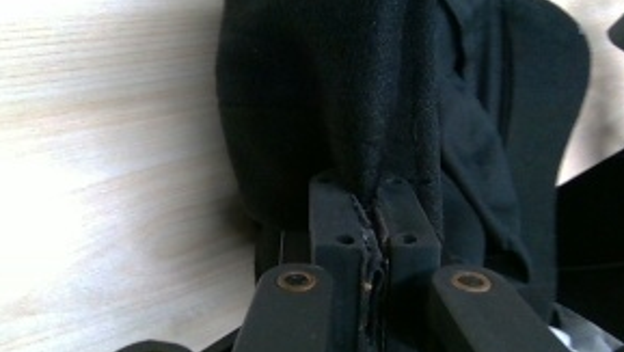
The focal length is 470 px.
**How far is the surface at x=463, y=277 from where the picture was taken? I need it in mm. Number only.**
76

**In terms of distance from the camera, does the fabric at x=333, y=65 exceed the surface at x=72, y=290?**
No.

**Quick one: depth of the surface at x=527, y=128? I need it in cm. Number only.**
34.0

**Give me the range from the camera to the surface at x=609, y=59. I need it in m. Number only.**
0.442

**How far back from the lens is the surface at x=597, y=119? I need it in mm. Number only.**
442

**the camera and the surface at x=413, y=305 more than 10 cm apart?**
No.

